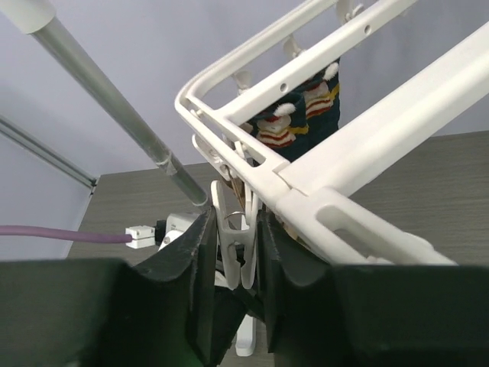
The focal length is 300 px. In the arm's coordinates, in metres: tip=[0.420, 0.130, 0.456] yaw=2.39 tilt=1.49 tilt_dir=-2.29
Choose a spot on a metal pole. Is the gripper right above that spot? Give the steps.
Metal pole: at (53, 36)
Going straight down, the gripper lands at: (344, 339)
Gap right in the picture ~ -0.103 m
Gap up in the picture ~ 0.120 m
Picture right, in the arm's axes = (cos(yaw), sin(yaw)) = (cos(2.39), sin(2.39)) = (-0.731, 0.683)
Picture up, in the arm's axes = (-sin(yaw), cos(yaw)) = (-0.683, -0.731)
Move = gap right * picture right + gap up * picture up = -0.103 * (-0.731, 0.683) + 0.120 * (-0.683, -0.731) = (-0.007, -0.158) m
Goal = tip + move = (0.420, 0.130) + (-0.007, -0.158) = (0.413, -0.028) m
Distance to move = sqrt((-0.007)**2 + (-0.158)**2) = 0.158 m
Lined up (within 0.02 m)? 0.158 >= 0.02, so no
